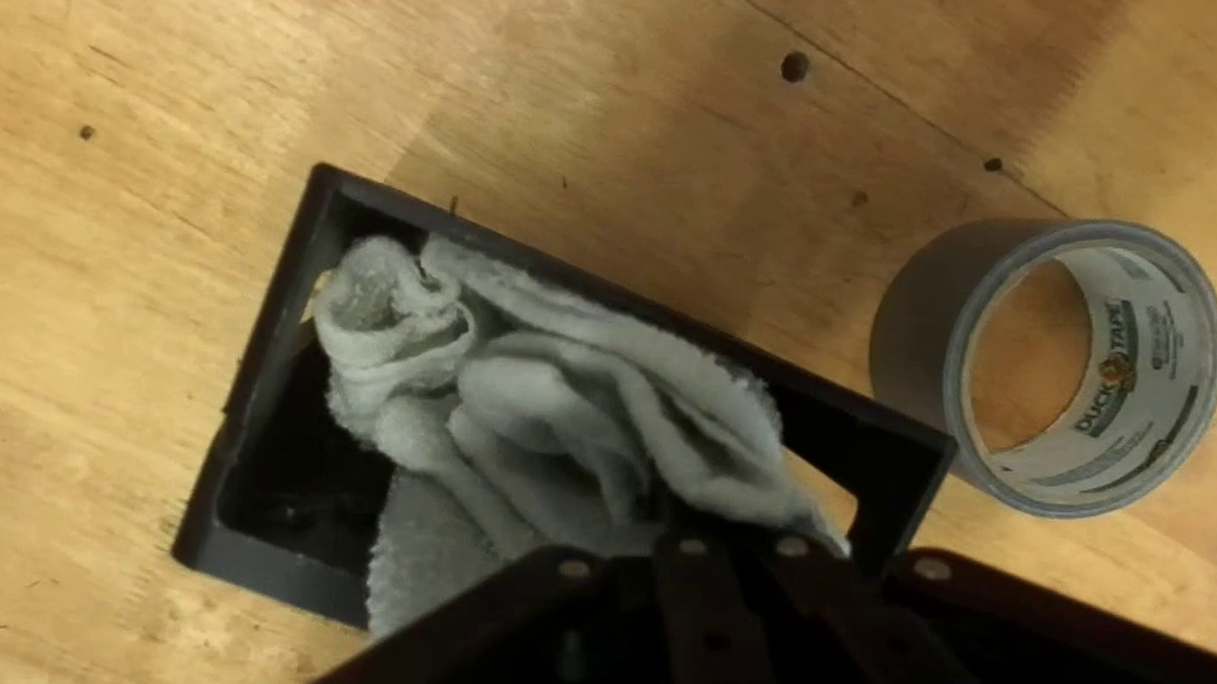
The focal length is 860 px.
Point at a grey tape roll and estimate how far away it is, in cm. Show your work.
Position in the image: (1118, 442)
Edge pixels: (1046, 515), (1050, 221)
Apparent size = sqrt((1050 - 1046)^2 + (515 - 221)^2) = 294 px
Real size: about 9.2 cm
Distance = focal length * real size / apparent size = 860 * 9.2 / 294 = 26.9 cm
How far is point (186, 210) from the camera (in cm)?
27.4
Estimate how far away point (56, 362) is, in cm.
28.0
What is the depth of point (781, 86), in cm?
28.1
